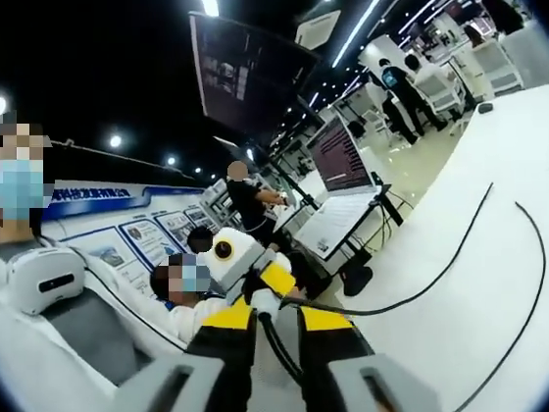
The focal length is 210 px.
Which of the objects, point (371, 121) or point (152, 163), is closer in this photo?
point (152, 163)

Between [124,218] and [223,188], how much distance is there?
8.891 feet

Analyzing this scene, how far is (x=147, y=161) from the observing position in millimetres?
2788

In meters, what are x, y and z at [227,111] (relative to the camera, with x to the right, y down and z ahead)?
(-0.190, -0.386, 0.765)

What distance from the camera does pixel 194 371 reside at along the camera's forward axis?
1.95 inches

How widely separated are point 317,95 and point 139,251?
4930 mm

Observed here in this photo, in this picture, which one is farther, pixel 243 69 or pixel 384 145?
pixel 384 145

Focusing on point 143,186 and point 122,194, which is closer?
point 122,194

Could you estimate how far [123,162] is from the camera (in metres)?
2.278

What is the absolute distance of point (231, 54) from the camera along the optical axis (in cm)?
44.1

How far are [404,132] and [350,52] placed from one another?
125.08 inches

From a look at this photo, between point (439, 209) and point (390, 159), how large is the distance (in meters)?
3.517

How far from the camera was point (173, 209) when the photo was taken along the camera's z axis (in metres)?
2.991

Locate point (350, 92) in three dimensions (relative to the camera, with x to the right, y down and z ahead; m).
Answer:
(1.928, -2.963, 4.515)

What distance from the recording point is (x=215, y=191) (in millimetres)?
4468

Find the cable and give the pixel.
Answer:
[279,355]

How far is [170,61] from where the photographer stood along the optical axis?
1714mm

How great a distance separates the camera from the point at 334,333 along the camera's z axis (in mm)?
77
